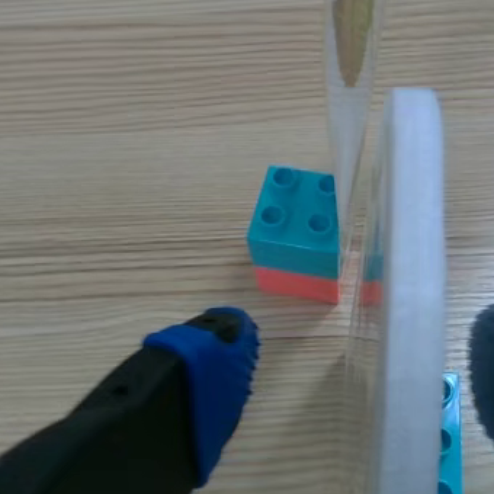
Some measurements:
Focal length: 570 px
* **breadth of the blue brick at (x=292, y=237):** 3 cm
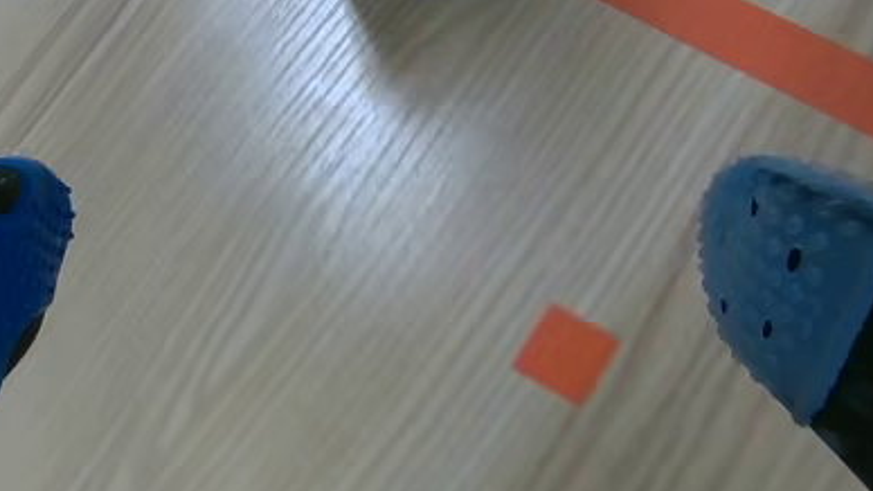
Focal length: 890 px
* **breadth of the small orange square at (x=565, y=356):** 2 cm
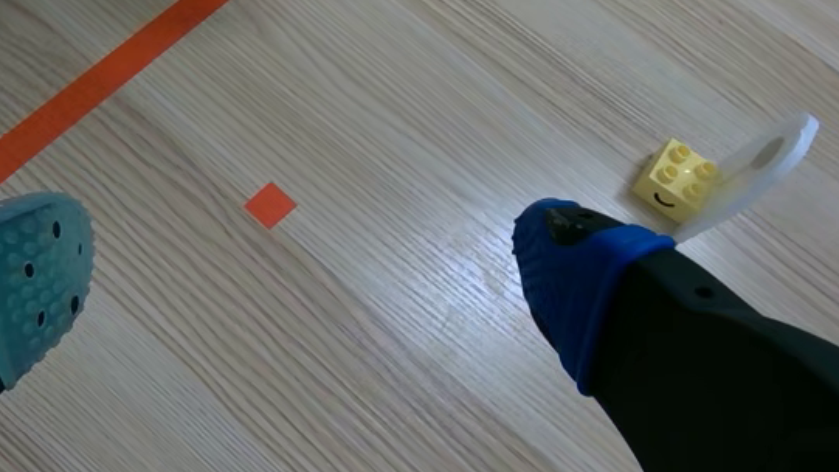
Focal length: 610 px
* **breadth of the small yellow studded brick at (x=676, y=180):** 4 cm
